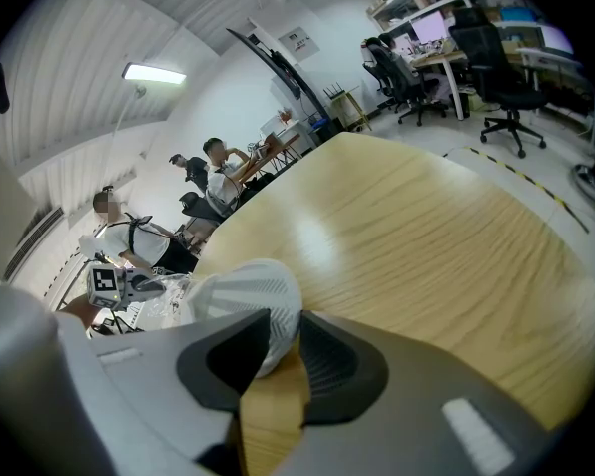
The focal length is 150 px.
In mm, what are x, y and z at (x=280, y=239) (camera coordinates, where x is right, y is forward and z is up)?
(-27, 234, -3)

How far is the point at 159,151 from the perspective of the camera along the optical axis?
2.502 m

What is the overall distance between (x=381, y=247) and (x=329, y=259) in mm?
52

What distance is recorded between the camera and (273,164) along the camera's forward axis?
253.3cm

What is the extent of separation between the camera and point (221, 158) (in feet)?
4.376

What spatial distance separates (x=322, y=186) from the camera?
258mm

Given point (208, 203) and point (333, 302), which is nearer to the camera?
point (333, 302)

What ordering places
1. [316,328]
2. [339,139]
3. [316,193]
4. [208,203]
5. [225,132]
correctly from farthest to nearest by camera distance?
[225,132] > [208,203] > [339,139] > [316,193] > [316,328]

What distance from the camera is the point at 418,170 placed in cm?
14.5

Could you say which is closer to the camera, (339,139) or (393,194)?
(393,194)

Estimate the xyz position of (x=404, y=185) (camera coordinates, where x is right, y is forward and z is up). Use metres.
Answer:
(0.122, 0.147, 0.059)

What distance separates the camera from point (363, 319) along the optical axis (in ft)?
0.324

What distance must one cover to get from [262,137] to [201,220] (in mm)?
2494

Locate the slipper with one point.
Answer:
[251,294]

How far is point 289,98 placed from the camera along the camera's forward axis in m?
1.813

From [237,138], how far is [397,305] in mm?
3513

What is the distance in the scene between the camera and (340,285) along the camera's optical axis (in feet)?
0.417

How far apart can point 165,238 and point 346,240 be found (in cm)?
158.8
